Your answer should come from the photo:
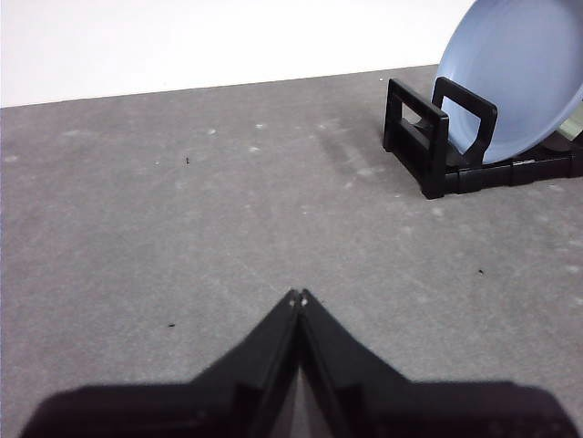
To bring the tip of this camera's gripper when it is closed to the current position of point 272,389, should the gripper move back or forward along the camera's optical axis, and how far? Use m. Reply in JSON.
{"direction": "back", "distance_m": 0.050}

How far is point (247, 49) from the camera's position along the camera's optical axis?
2.211ft

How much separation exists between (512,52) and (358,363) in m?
0.420

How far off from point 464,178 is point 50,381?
0.351m

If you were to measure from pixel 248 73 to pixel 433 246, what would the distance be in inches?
19.48

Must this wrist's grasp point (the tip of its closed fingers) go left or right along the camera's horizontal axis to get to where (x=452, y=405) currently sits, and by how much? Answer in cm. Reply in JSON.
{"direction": "right", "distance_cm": 2.0}

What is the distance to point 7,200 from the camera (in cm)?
40.7

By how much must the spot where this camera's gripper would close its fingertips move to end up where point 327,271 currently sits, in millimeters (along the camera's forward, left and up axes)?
(172, -21, -11)

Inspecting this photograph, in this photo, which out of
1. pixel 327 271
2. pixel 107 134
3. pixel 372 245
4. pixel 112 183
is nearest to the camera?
pixel 327 271

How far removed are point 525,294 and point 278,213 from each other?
0.202 m

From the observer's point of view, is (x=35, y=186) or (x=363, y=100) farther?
(x=363, y=100)

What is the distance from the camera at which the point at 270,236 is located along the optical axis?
1.123ft

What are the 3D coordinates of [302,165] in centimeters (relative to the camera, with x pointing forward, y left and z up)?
(44.7, -0.5, 5.8)

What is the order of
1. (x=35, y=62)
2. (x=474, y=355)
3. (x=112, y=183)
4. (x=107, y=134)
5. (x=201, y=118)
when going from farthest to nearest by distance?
(x=35, y=62)
(x=201, y=118)
(x=107, y=134)
(x=112, y=183)
(x=474, y=355)

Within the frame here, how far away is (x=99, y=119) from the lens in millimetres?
582

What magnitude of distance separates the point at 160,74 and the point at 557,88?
1.838 ft

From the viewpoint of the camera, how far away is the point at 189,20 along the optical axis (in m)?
0.636

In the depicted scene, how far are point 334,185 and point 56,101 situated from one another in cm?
51.1

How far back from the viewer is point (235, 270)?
1.014 feet

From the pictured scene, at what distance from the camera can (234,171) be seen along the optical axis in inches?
17.32

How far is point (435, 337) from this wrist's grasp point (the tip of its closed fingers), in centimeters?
15.1

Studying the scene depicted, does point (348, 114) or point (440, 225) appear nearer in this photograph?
point (440, 225)

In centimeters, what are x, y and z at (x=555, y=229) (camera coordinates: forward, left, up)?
(33.3, -20.6, -0.8)

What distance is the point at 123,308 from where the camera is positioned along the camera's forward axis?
28.2 centimetres

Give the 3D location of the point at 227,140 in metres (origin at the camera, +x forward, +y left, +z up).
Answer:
(0.507, 0.087, 0.096)

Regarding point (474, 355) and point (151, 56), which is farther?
point (151, 56)

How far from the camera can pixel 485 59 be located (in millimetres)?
430
